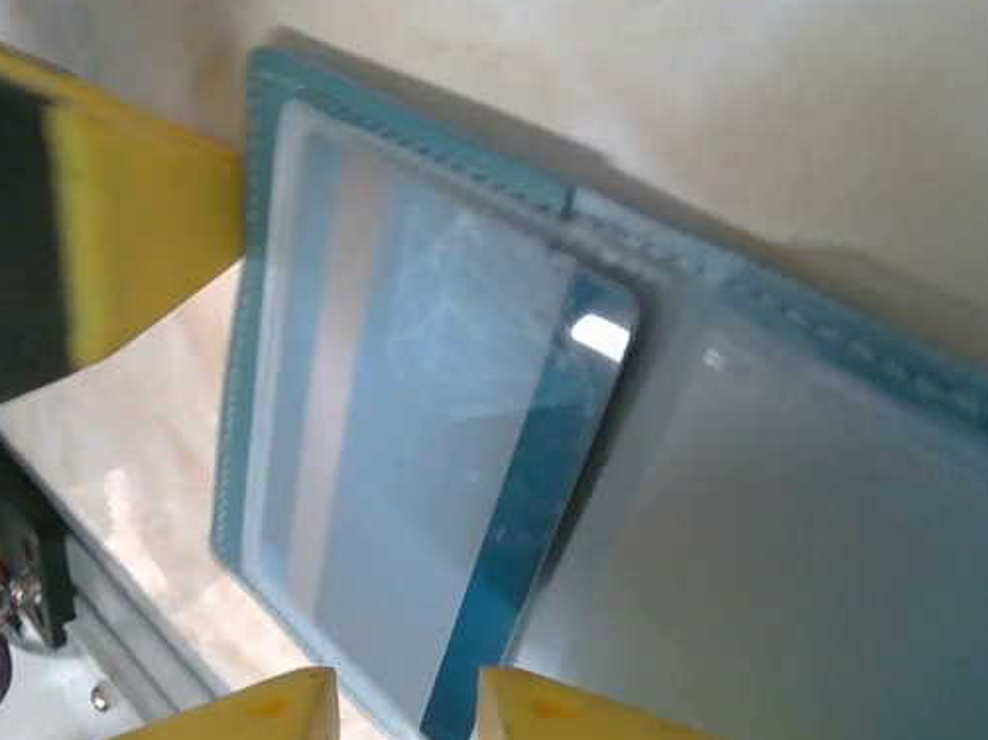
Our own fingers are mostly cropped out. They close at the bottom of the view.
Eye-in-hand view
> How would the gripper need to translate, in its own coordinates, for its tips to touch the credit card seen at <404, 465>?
0.0 inches left, 0.6 inches up, 1.2 inches forward
